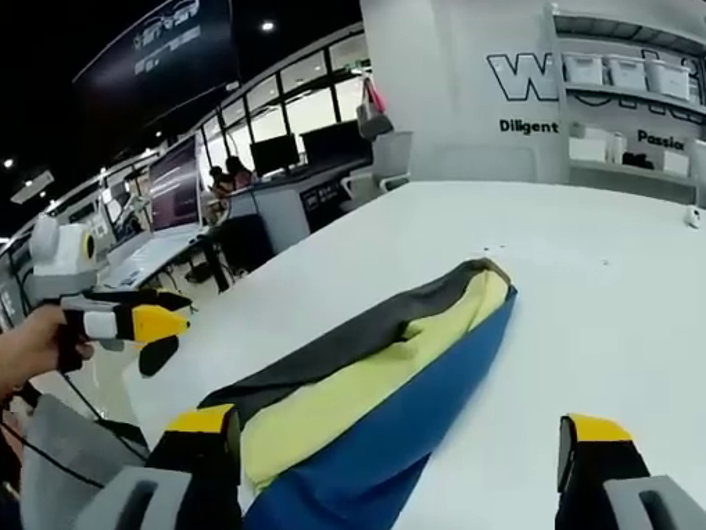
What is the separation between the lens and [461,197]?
84.1cm

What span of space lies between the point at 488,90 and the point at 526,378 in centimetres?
264.4

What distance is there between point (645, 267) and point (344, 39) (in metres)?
3.979

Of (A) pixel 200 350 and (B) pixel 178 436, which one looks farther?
(A) pixel 200 350

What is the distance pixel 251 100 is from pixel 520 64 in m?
4.197

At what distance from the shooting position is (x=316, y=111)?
3.695 m

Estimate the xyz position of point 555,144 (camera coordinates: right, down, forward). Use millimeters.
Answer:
(1672, -1072, 1900)

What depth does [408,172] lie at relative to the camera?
2120 mm

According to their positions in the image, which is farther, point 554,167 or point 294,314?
point 554,167

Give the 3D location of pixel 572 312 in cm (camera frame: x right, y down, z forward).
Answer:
(28.0, 5.9, 29.6)

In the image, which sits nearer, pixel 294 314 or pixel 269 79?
pixel 294 314

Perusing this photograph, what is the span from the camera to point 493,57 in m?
1.863

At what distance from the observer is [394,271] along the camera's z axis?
50.9 centimetres

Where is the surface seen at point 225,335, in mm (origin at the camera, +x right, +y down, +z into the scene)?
(-221, 115, 456)

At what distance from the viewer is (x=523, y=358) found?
26.4 centimetres

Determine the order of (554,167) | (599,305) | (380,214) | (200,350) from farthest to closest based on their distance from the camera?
1. (554,167)
2. (380,214)
3. (200,350)
4. (599,305)

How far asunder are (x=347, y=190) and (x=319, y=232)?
5.584ft

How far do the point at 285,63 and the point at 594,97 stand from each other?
3942mm

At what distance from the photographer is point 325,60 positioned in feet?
10.613

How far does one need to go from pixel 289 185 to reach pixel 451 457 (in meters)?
2.223

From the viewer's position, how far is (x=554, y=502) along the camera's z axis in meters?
0.122

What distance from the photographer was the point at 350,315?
421 millimetres

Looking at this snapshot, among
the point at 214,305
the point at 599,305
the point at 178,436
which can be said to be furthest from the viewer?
the point at 214,305
